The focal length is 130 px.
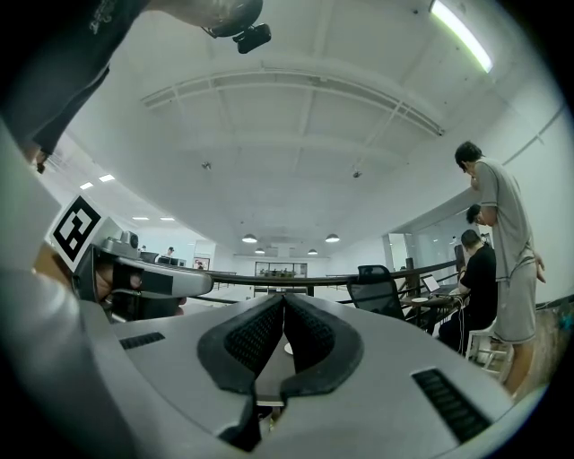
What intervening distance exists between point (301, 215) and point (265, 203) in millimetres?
1630

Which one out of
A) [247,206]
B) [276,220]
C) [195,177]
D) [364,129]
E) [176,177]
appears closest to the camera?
[364,129]

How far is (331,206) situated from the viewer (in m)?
4.886

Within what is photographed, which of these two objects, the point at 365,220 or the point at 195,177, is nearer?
the point at 195,177

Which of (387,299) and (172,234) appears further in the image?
(172,234)

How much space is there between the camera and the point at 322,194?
4.292 m

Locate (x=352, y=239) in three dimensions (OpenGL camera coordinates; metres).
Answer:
(2.669, -0.516, -5.124)

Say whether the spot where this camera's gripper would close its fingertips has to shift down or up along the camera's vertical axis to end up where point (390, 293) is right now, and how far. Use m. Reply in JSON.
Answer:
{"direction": "down", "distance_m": 0.537}

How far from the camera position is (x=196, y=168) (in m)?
3.101

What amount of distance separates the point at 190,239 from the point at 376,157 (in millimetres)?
7314

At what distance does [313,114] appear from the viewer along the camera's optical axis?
1.987 metres

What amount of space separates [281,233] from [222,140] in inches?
202.22

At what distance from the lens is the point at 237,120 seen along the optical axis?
2.081 metres

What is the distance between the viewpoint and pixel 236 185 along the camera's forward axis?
386.0 centimetres

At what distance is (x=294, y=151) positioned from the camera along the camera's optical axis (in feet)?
9.223

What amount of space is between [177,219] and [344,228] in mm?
6067

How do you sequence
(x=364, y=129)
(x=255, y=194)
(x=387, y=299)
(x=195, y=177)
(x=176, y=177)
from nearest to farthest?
(x=387, y=299) < (x=364, y=129) < (x=176, y=177) < (x=195, y=177) < (x=255, y=194)

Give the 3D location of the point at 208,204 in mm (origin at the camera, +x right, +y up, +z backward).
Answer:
(-2599, 740, -4131)

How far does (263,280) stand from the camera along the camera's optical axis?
1.103 meters

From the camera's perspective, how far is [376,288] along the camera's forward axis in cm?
101.0

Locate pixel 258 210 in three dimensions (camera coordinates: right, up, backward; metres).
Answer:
(-1.085, 0.657, -5.207)

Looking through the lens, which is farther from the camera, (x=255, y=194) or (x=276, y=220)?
(x=276, y=220)

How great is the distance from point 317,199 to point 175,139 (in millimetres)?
4359

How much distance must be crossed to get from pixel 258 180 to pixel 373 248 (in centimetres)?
440.6

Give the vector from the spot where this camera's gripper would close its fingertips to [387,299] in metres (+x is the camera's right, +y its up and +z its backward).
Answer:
(0.879, -0.575, -0.818)

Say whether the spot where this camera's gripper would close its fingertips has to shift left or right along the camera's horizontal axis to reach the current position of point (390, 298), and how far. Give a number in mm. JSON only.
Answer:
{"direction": "right", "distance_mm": 910}

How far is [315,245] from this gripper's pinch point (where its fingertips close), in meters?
7.136
